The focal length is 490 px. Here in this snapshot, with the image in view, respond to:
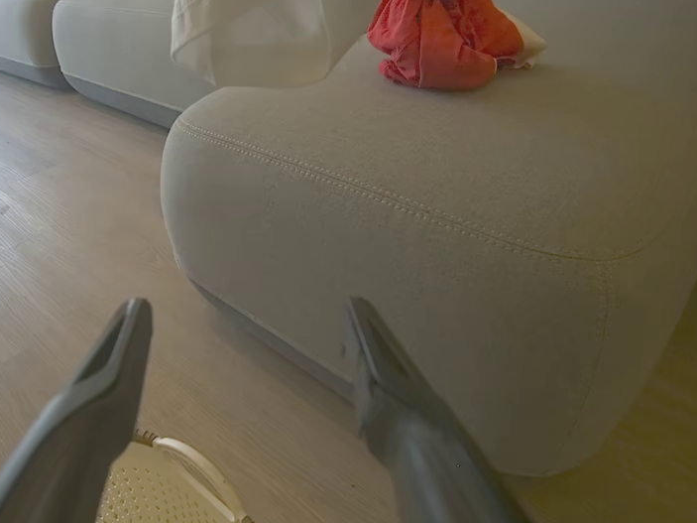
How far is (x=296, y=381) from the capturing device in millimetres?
678

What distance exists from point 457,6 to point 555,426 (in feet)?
1.335

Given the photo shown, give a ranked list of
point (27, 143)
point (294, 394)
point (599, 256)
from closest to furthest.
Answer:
point (599, 256), point (294, 394), point (27, 143)

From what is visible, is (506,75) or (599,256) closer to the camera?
(599,256)

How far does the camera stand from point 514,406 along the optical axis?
1.399 feet

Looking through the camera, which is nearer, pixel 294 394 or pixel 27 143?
pixel 294 394

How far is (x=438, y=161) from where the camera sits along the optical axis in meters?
0.440

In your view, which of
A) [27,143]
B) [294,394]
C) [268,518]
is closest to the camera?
[268,518]

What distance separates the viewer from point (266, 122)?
20.52 inches

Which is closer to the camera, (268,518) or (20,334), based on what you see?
(268,518)

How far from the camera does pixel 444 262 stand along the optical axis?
0.408 metres

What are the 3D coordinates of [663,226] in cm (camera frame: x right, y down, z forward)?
(24.1, -2.7, 41.8)

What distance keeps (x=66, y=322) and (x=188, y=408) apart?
11.03 inches

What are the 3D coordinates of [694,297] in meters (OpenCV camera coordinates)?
(0.555, 0.058, 0.883)

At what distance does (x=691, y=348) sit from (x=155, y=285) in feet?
2.748

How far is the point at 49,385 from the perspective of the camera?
24.86 inches

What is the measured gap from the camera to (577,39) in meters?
0.684

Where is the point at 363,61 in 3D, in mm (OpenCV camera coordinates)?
(17, -244, 602)

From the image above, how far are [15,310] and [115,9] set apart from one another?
0.824 metres

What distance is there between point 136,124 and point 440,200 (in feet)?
3.997

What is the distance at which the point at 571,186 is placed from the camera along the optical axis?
41.3 centimetres

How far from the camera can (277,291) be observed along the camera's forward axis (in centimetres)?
54.8

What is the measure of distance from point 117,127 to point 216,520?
4.090ft
